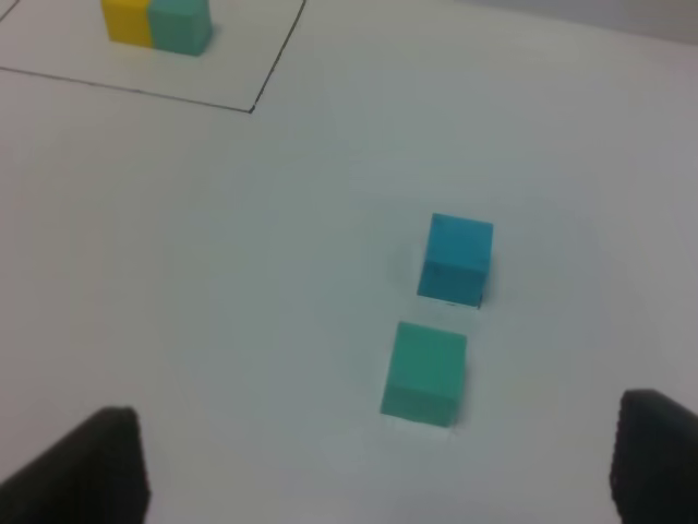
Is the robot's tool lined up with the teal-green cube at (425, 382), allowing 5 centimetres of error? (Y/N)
N.

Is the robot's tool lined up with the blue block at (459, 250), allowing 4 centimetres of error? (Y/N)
N.

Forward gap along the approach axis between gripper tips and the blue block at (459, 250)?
10.7 inches.

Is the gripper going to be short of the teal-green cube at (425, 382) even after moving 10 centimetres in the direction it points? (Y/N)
Y.

